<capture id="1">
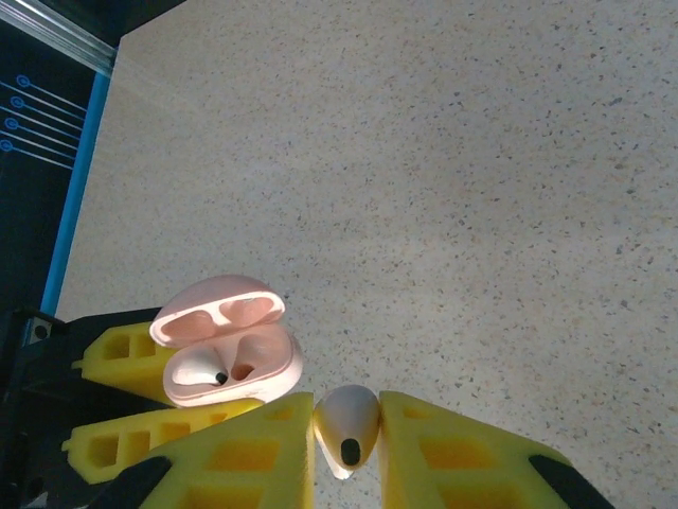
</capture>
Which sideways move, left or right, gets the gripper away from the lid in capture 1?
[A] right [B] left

A

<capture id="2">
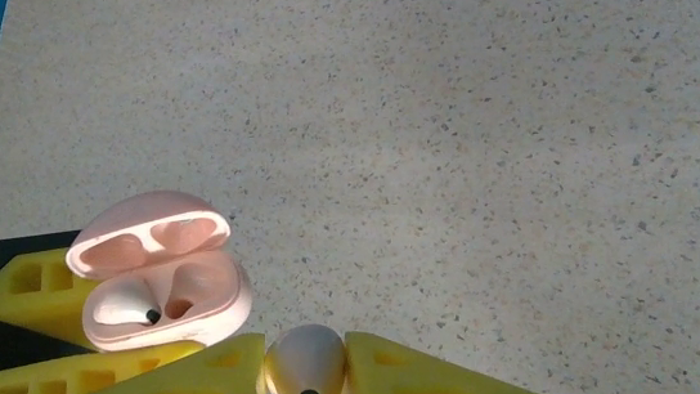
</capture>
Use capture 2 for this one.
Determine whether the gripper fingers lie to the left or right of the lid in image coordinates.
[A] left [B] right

B

